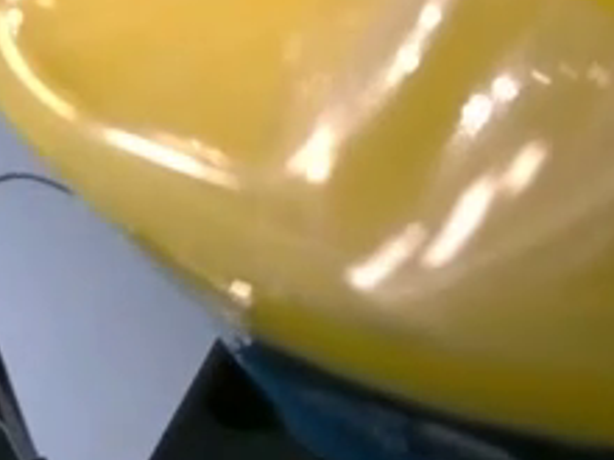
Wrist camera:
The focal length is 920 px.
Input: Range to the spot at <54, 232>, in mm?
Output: Looks like 1621 millimeters.
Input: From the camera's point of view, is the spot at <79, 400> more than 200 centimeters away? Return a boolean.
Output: False
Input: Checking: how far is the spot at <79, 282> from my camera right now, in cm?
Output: The depth is 155.3 centimeters.
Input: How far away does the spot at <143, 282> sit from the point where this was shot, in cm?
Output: It's about 151.7 centimeters away.
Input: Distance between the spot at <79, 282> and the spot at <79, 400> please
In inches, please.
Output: They're about 7.8 inches apart.
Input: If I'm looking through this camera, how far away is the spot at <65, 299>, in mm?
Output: It's about 1547 millimeters away.
